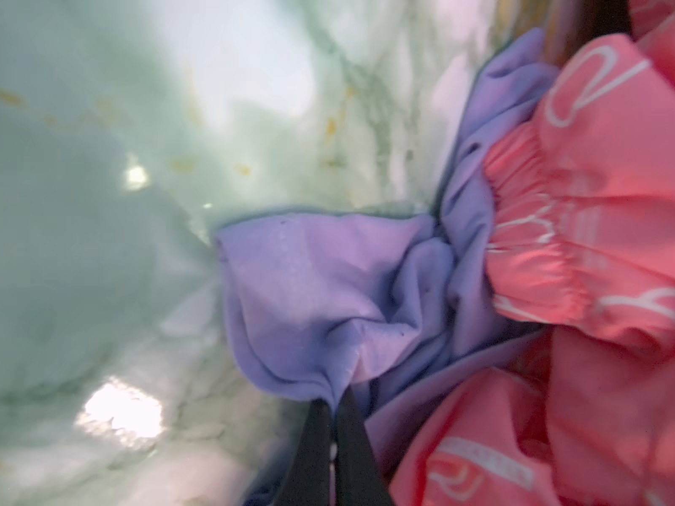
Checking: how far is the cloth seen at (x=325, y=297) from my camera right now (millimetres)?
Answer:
98 millimetres
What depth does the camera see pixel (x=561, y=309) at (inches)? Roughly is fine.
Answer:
4 inches
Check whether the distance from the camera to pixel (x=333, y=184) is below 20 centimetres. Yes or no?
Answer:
yes
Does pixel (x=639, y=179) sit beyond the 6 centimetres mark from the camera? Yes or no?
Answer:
yes
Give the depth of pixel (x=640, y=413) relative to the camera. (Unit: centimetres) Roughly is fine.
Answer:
8 centimetres
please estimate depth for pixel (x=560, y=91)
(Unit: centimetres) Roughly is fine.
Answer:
10 centimetres
